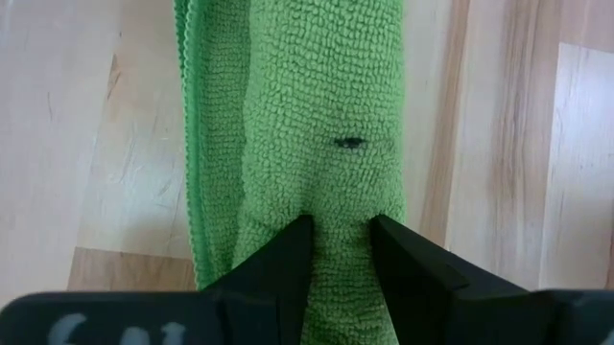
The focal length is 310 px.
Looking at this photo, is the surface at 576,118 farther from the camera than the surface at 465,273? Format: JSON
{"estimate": true}
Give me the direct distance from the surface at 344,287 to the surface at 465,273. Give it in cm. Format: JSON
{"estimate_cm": 4.6}
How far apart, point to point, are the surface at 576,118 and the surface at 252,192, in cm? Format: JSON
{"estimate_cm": 13.0}
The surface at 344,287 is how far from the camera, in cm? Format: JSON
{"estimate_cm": 10.2}
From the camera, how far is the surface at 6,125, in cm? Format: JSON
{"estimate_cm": 9.7}
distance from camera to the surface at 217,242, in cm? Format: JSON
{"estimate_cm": 10.5}
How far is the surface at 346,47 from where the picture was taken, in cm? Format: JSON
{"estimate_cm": 9.6}
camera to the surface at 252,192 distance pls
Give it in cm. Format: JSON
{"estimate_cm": 10.2}
